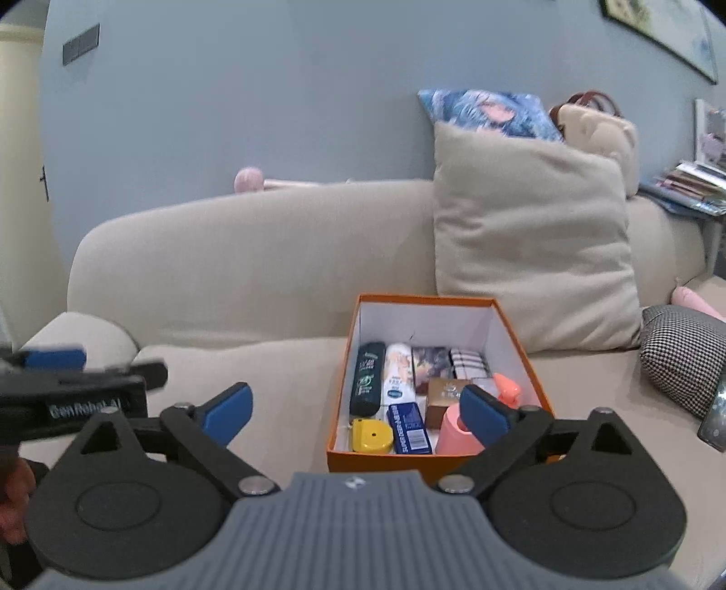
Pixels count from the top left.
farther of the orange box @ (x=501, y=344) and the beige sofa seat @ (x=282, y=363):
The beige sofa seat
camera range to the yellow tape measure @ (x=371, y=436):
38.9 centimeters
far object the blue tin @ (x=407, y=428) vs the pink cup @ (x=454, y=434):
The blue tin
